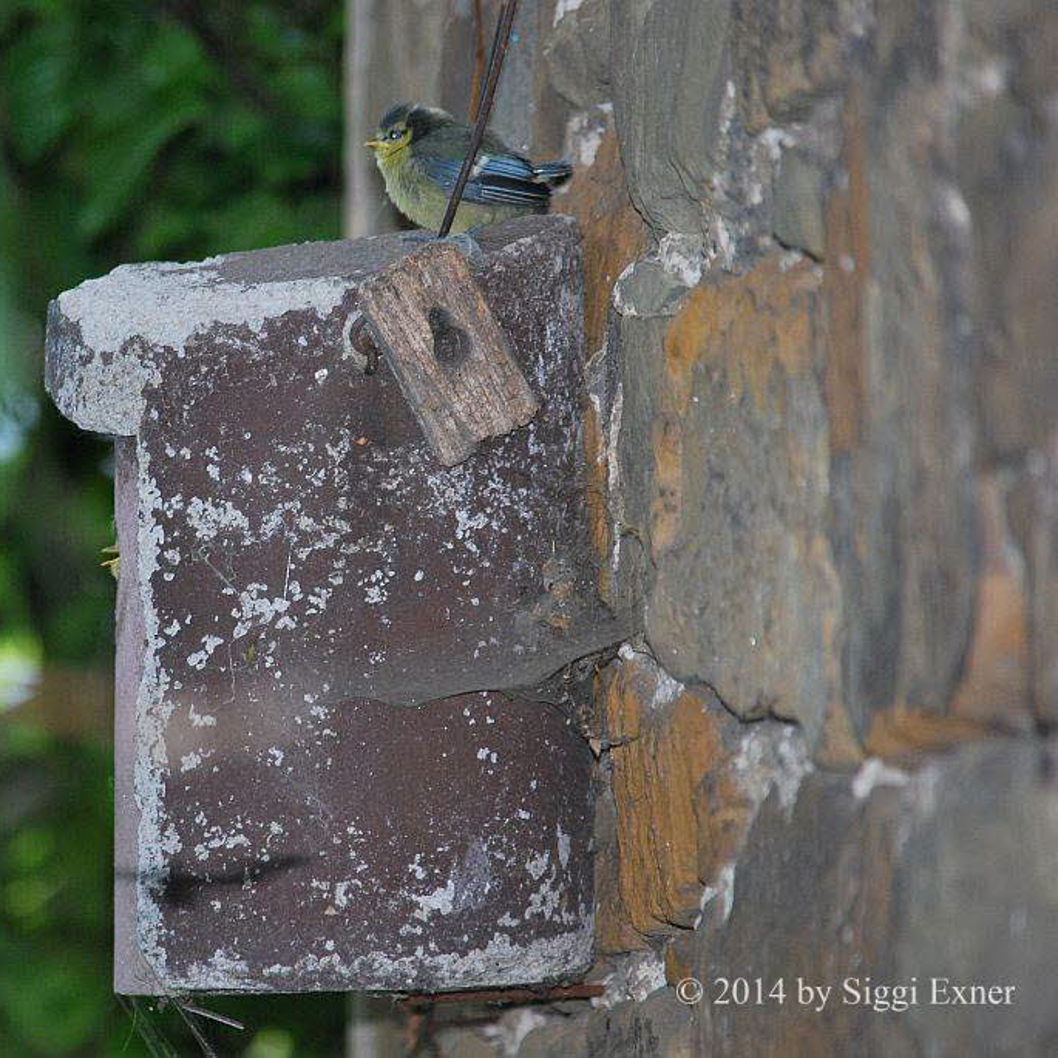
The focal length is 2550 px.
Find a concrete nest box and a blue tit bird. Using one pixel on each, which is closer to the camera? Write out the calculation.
Concrete nest box: pixel (345, 615), depth ~ 99.9 cm
Blue tit bird: pixel (439, 162), depth ~ 113.0 cm
Comparison: 99.9 < 113.0
Closer: concrete nest box
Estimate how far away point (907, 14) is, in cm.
77.7
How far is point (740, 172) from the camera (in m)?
0.912
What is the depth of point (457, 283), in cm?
99.8
